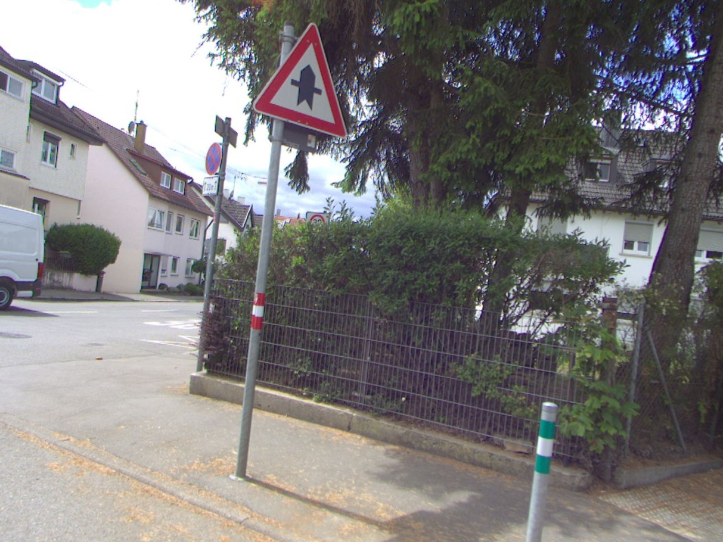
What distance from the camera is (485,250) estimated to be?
16.3 ft

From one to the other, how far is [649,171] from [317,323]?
521cm

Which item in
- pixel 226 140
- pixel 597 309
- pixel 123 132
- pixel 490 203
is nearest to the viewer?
pixel 597 309

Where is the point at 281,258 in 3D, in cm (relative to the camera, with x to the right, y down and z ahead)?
(-87, -13, 635)

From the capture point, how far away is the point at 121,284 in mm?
34782

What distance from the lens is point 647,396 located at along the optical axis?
5.06 m

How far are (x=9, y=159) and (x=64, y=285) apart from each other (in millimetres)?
5442

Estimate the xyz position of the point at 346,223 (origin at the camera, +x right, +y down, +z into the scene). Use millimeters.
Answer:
(-154, -441, 5724)

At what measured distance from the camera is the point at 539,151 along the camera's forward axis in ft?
18.3

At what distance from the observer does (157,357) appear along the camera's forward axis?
9.62 meters

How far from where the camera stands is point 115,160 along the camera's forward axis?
35.1 m

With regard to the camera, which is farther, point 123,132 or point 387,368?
point 123,132

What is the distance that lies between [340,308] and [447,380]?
4.40 feet

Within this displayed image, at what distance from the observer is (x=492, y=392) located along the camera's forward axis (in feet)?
16.1

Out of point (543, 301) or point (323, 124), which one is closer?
point (323, 124)

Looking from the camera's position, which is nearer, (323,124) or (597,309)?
(323,124)

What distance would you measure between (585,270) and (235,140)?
4.87 meters

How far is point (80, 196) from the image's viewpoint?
28.7 meters

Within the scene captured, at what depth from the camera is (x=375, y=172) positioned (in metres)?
11.3

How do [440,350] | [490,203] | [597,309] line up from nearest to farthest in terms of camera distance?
1. [597,309]
2. [440,350]
3. [490,203]

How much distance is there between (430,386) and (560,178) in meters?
2.29

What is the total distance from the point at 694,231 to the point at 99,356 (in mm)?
8229

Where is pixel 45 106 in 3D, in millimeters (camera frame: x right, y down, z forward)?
(-14196, -7110, 26153)
